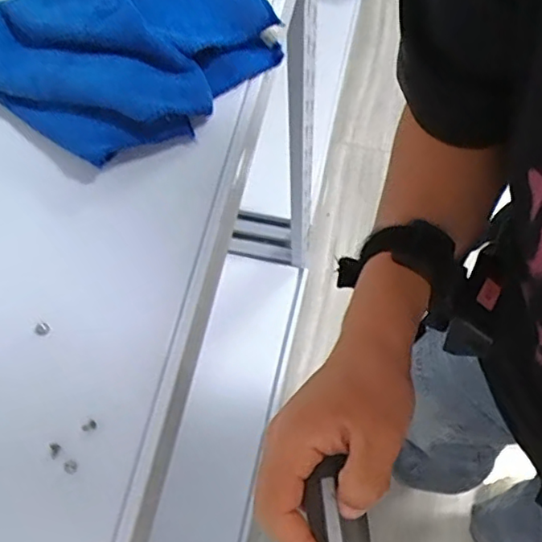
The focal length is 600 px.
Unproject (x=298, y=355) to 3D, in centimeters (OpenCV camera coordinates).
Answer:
(6.6, 19.3, 135.3)

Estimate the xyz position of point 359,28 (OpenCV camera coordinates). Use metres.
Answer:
(0.242, -0.646, 1.613)

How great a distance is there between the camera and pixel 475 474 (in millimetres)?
925

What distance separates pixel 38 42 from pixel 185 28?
113mm

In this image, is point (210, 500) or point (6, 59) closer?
point (6, 59)

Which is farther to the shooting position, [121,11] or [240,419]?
[240,419]

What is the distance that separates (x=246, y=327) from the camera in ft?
4.05

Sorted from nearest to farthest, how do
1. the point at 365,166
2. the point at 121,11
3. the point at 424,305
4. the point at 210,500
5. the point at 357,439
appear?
the point at 357,439 → the point at 424,305 → the point at 121,11 → the point at 210,500 → the point at 365,166

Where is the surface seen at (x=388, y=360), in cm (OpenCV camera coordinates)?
(6.4, 4.9, 31.7)

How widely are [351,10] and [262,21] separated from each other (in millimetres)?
1209

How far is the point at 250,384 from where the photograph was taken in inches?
49.09

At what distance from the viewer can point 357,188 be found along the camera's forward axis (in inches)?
59.74

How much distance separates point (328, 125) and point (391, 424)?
4.368ft

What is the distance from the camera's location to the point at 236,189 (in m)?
0.52

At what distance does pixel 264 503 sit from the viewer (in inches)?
11.72

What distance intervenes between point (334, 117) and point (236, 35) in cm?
107.7

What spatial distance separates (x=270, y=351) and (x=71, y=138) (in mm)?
850

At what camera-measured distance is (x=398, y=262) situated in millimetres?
355

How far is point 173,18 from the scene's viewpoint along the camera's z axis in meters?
0.50

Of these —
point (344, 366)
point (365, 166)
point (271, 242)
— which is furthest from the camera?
point (365, 166)

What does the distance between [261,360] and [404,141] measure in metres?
0.90

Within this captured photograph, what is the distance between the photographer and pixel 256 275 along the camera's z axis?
1254mm
